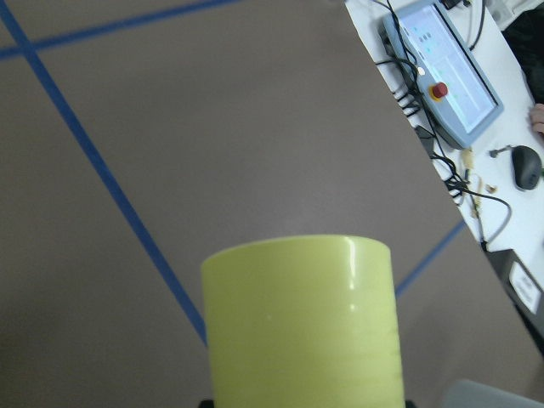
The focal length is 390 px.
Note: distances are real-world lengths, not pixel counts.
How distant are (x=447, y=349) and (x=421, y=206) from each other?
0.201 m

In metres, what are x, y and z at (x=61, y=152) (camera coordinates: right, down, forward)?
(-0.171, -0.041, 0.318)

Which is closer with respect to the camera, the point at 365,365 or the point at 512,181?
the point at 365,365

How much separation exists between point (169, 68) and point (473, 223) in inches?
27.12

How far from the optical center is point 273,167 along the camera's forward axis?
1.413 ft

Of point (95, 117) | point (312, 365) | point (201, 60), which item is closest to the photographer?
point (312, 365)

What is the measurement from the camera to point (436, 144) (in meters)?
0.778

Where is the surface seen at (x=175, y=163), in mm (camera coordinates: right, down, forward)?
(-92, -37, 370)

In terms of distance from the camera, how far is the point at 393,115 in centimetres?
55.9

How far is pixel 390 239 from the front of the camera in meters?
0.516

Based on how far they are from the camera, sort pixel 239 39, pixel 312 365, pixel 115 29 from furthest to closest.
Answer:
pixel 239 39 > pixel 115 29 > pixel 312 365

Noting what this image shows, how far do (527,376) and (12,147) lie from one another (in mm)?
792

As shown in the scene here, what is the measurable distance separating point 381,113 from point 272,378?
1.592ft

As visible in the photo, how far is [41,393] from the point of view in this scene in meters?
0.284

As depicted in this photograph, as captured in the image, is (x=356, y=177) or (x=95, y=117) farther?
(x=356, y=177)

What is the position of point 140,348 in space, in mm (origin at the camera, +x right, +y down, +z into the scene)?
(-110, 121, 326)

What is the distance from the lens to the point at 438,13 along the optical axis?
0.818m

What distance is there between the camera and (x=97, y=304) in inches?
12.36

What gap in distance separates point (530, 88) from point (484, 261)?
24.69 inches

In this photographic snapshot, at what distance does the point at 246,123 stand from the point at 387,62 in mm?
407

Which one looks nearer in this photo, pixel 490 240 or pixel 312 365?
pixel 312 365

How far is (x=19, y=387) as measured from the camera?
0.278 metres

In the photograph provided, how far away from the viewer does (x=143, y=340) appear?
0.328 metres
